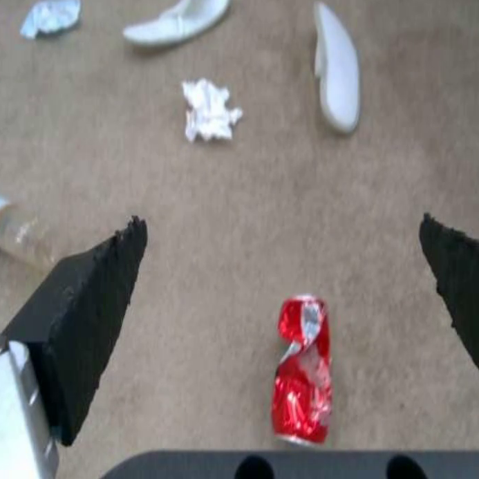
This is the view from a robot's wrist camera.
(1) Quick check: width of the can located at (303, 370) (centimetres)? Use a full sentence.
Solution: Width-wise, the can located at (303, 370) comes in at 5.8 centimetres.
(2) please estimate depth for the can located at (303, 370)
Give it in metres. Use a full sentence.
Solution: From the lens, the can located at (303, 370) is about 0.346 metres away.
